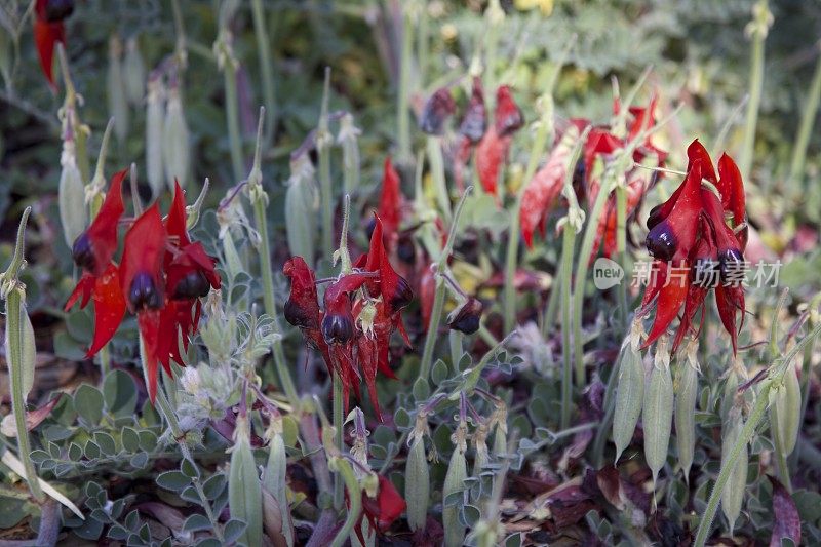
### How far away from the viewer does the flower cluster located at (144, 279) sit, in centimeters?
60.7 centimeters

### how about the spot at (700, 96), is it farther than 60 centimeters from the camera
Yes

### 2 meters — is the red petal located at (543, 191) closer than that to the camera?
Yes

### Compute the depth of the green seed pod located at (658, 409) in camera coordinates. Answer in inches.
27.0 inches

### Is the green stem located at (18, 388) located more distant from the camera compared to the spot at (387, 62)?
No

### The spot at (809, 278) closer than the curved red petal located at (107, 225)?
No

